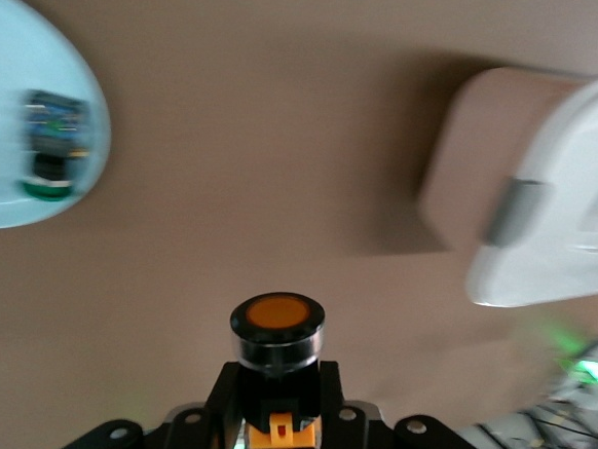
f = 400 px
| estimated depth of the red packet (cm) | Not in the image. |
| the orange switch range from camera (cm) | 13.9 |
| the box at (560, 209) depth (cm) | 34.6 |
